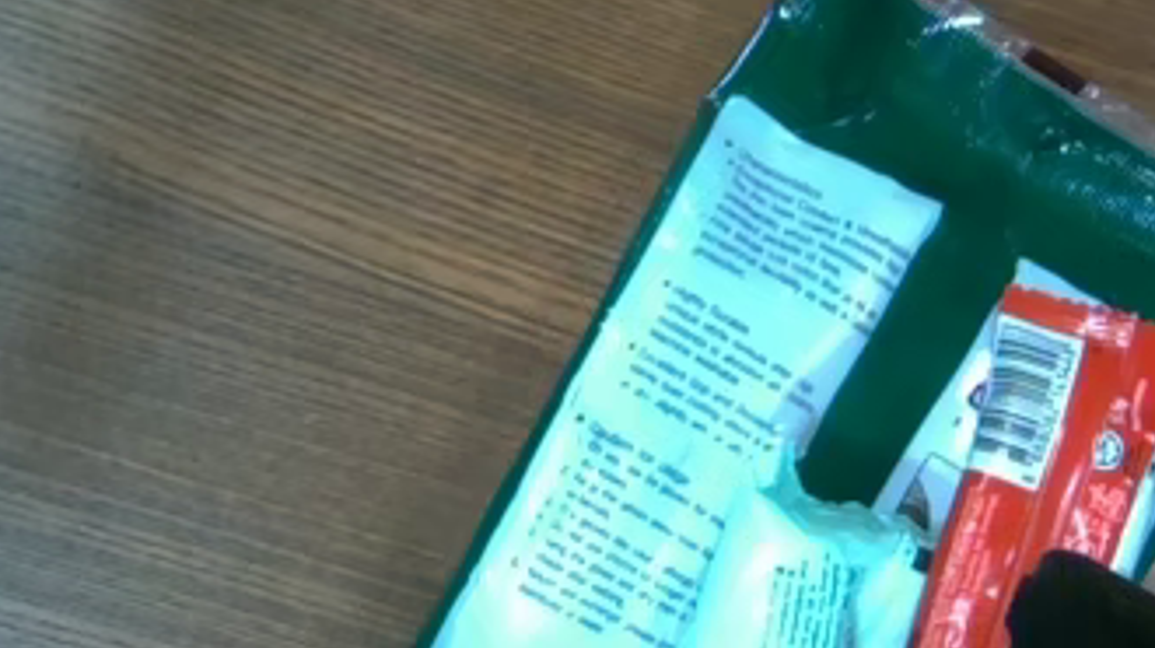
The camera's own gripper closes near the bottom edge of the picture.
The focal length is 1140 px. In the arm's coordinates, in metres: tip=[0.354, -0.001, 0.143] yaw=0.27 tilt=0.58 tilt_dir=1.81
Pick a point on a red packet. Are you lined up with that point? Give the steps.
Red packet: pixel (1090, 362)
Going straight down, the gripper lands at: (398, 462)
Error right in the picture: about 0.134 m
Error up in the picture: about 0.022 m
Picture right, in the arm's axes = (cos(yaw), sin(yaw)) = (cos(0.27), sin(0.27)) = (0.964, 0.267)
Picture up, in the arm's axes = (-sin(yaw), cos(yaw)) = (-0.267, 0.964)
Move = error right * picture right + error up * picture up = 0.134 * (0.964, 0.267) + 0.022 * (-0.267, 0.964) = (0.123, 0.057) m
Goal = tip + move = (0.354, -0.001) + (0.123, 0.057) = (0.477, 0.056) m
Length of the move = sqrt(0.123^2 + 0.057^2) = 0.136 m
Lined up (within 0.02 m)? 0.136 >= 0.02, so no
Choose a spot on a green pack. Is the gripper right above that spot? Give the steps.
Green pack: pixel (911, 169)
Going straight down, the gripper lands at: (398, 462)
Error right in the picture: about 0.112 m
Error up in the picture: about 0.064 m
Picture right, in the arm's axes = (cos(yaw), sin(yaw)) = (cos(0.27), sin(0.27)) = (0.964, 0.267)
Picture up, in the arm's axes = (-sin(yaw), cos(yaw)) = (-0.267, 0.964)
Move = error right * picture right + error up * picture up = 0.112 * (0.964, 0.267) + 0.064 * (-0.267, 0.964) = (0.091, 0.092) m
Goal = tip + move = (0.354, -0.001) + (0.091, 0.092) = (0.445, 0.091) m
Length of the move = sqrt(0.091^2 + 0.092^2) = 0.129 m
Lined up (within 0.02 m)? 0.129 >= 0.02, so no
